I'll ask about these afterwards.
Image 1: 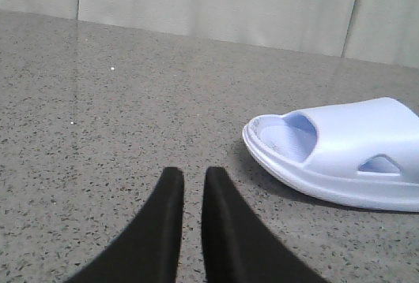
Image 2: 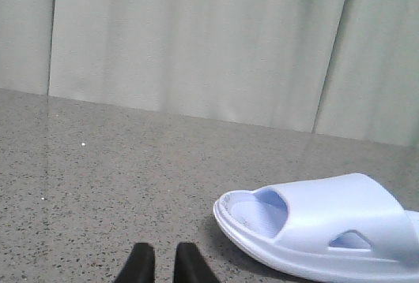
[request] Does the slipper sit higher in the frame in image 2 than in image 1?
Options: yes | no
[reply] no
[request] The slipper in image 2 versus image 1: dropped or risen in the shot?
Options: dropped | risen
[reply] dropped
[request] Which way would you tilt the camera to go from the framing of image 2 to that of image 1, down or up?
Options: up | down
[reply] down
